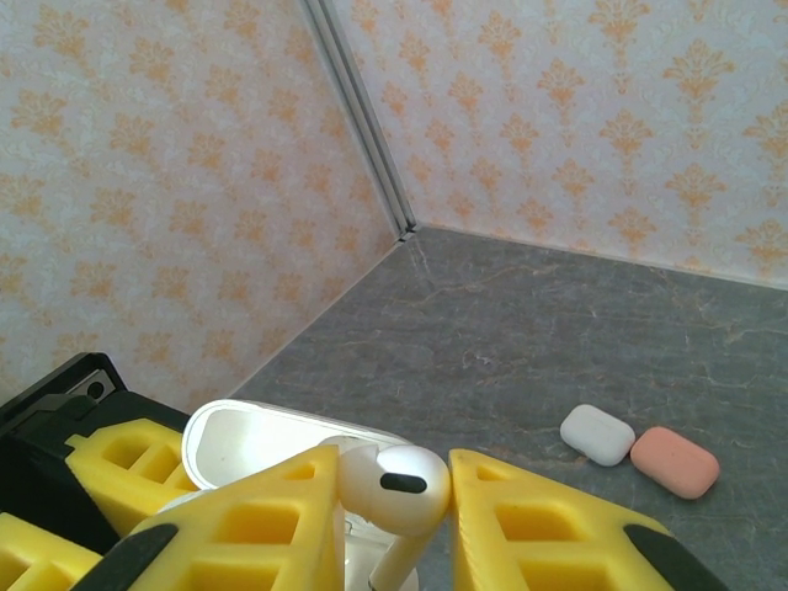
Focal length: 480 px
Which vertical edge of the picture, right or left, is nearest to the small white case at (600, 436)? right
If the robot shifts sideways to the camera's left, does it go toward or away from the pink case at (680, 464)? away from
